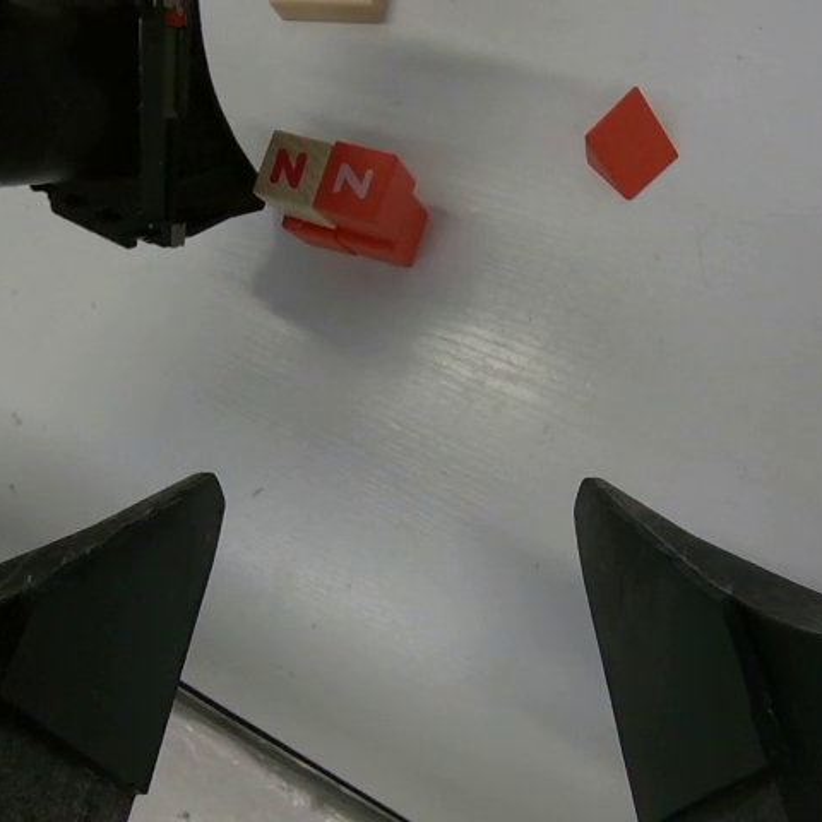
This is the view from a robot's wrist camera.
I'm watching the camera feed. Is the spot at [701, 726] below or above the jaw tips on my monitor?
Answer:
Below.
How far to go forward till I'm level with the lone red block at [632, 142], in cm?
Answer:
19.4 centimetres.
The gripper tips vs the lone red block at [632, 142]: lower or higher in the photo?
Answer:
Lower.
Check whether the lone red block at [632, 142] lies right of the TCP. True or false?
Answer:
True.
